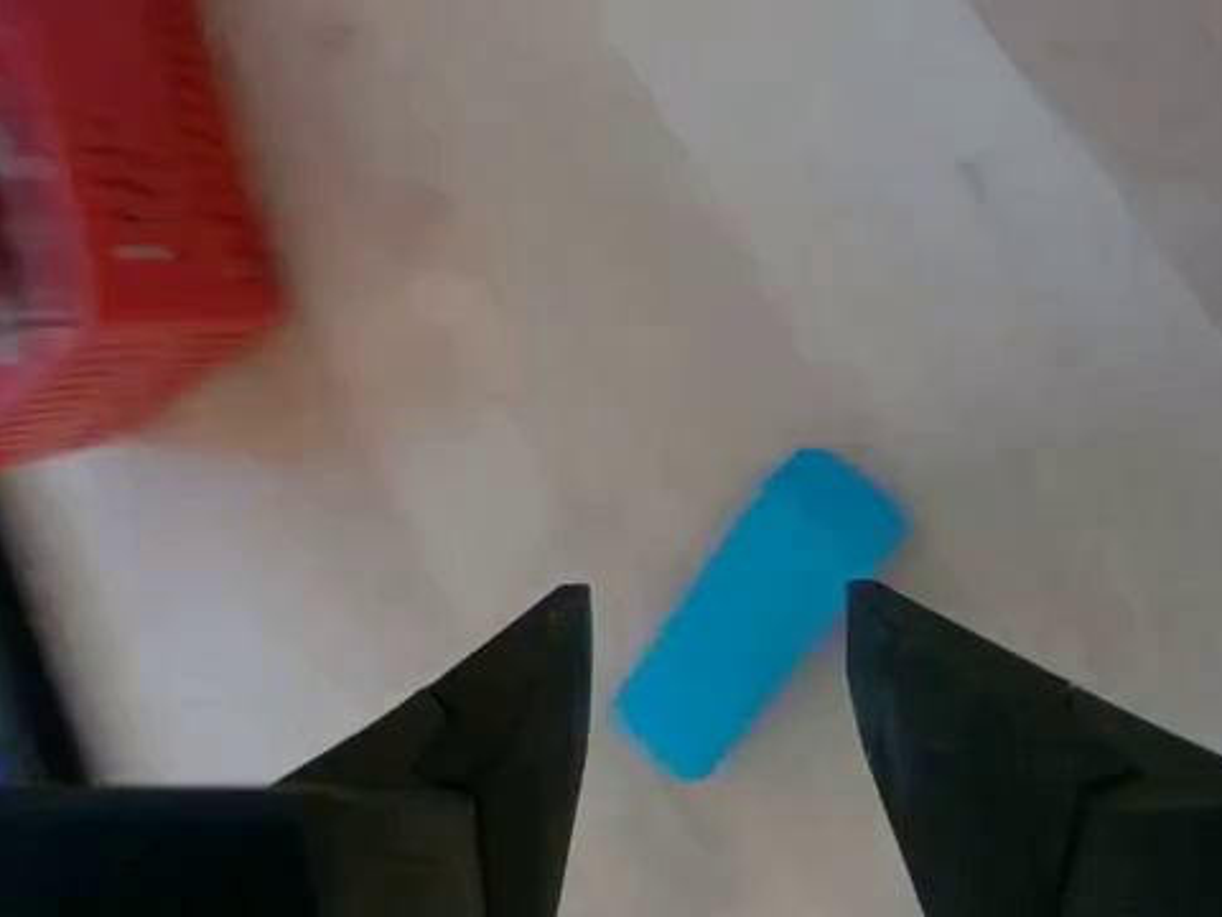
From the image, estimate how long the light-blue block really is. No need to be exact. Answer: About 0.06 meters.
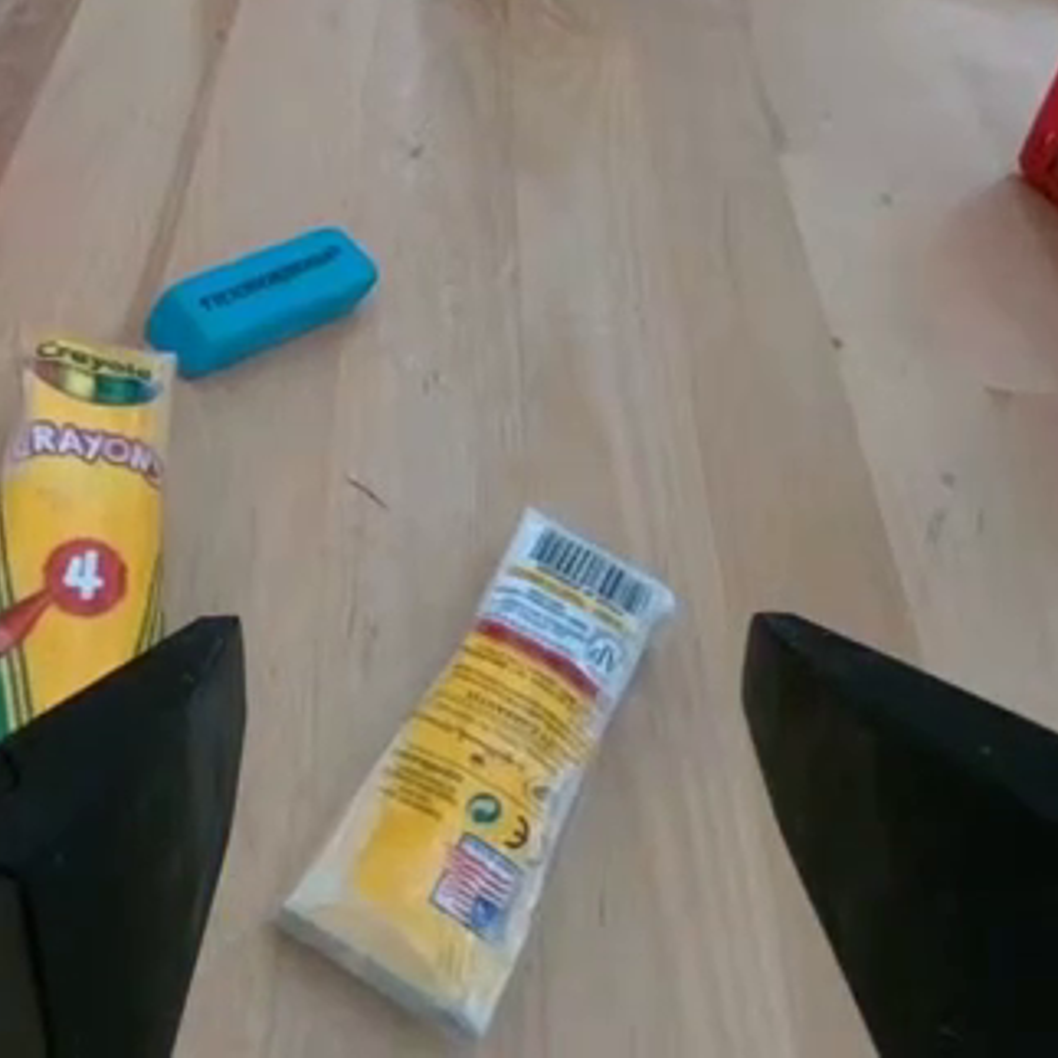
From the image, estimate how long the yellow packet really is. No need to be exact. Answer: About 0.09 meters.
